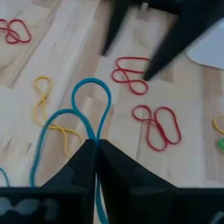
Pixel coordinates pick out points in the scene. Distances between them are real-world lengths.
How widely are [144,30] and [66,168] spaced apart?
0.416 metres

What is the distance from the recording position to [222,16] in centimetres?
11.1

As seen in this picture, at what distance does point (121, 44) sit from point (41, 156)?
26.1 cm

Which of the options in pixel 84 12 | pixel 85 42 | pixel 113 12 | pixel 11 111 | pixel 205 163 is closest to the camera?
pixel 113 12

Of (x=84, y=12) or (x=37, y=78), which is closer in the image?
(x=37, y=78)

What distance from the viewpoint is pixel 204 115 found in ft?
1.135

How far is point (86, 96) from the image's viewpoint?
0.310m

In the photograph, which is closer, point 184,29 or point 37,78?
point 184,29

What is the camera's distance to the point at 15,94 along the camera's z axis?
0.924ft

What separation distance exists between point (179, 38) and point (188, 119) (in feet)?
0.784

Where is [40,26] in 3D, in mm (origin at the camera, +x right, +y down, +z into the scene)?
(-136, -164, 370)

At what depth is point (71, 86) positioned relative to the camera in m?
0.313

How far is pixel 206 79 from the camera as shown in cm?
39.4

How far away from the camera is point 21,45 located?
33.4cm

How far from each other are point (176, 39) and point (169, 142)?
0.210 m

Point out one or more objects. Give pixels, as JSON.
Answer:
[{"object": "teal rubber band", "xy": [88, 102]}, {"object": "strand", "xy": [98, 193]}]

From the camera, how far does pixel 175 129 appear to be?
1.042 feet

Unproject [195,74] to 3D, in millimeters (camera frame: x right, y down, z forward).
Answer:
(149, -67, 394)
